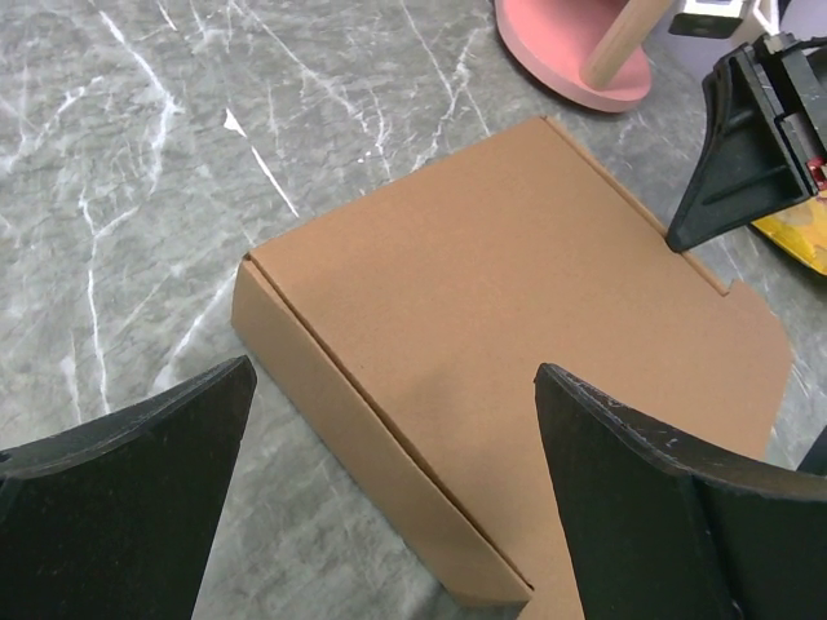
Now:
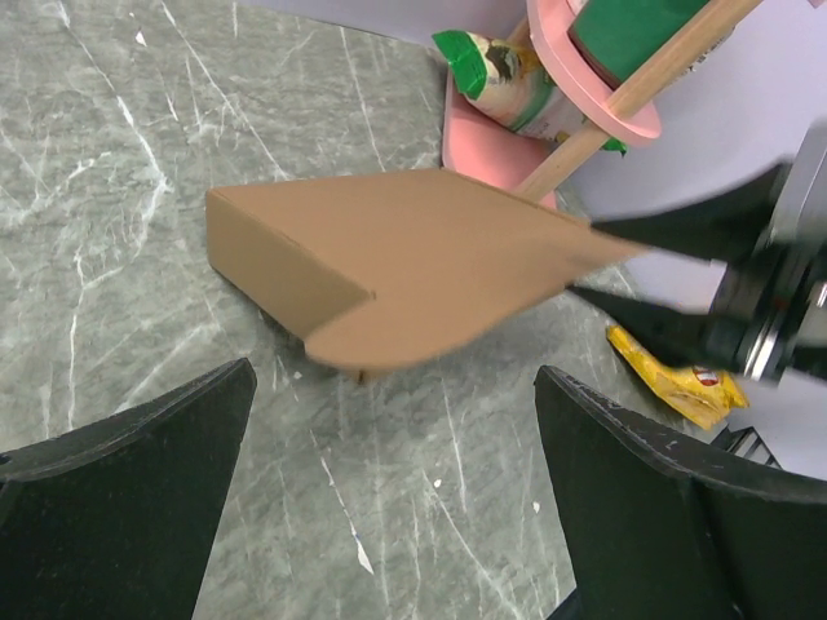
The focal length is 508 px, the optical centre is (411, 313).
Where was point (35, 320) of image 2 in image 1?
[44, 282]
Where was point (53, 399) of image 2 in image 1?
[80, 373]
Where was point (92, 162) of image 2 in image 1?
[82, 90]
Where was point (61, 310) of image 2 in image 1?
[73, 266]
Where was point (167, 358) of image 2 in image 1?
[208, 306]
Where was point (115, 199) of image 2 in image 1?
[117, 129]
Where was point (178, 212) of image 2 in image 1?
[195, 134]
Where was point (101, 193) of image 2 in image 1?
[99, 124]
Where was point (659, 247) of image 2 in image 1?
moved
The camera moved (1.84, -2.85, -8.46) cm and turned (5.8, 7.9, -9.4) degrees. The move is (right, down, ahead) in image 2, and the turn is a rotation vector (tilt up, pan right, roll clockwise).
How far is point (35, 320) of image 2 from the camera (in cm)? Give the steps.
In image 1: (44, 282)
Lens distortion: small
With the camera's turn undone = (44, 282) rotated by (-5.8, -7.9, 9.4) degrees = (-64, 260)
Shift in x = -64 - 35 = -99 px
Pixels from centre = -64 - 411 = -475 px
Depth = (focal length × move right - pixels from centre × move ahead) / shift = (508 × 1.84 - (-475) × (-8.46)) / (-99) = (934.72 - 4018.5) / (-99) = -3083.78 / (-99) = 31.1 cm
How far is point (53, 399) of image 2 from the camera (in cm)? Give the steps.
In image 1: (80, 373)
Lens distortion: small
With the camera's turn undone = (80, 373) rotated by (-5.8, -7.9, 9.4) degrees = (-46, 367)
Shift in x = -46 - 53 = -99 px
Pixels from centre = -46 - 411 = -457 px
Depth = (focal length × move right - pixels from centre × move ahead) / shift = (508 × 1.84 - (-457) × (-8.46)) / (-99) = (934.72 - 3866.22) / (-99) = -2931.5 / (-99) = 29.6 cm
